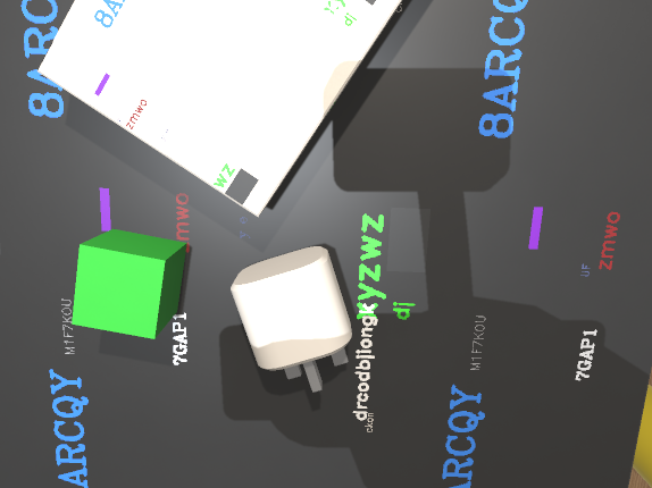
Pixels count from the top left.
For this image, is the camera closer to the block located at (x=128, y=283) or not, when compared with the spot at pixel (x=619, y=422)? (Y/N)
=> Y.
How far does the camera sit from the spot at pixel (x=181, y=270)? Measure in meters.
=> 0.235 meters.
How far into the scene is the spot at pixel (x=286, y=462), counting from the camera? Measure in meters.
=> 0.259 meters.
